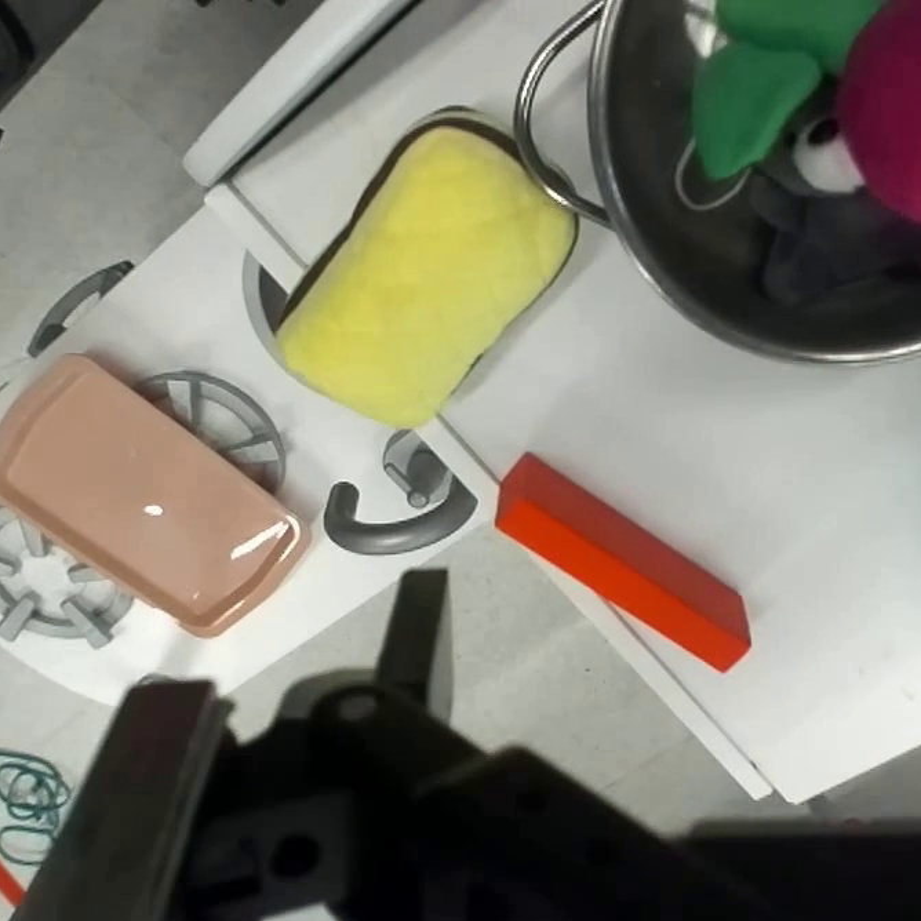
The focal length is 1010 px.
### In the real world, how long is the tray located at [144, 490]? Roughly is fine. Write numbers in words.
Nine inches

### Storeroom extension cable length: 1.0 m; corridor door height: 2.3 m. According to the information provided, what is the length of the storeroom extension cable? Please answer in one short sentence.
The storeroom extension cable is 1.0 m long.

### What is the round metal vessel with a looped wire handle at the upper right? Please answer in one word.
Pot

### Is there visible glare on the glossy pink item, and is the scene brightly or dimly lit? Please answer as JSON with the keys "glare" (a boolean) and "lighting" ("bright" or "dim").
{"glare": true, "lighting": "bright"}

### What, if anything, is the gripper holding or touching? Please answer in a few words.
Nothing; it appears empty.

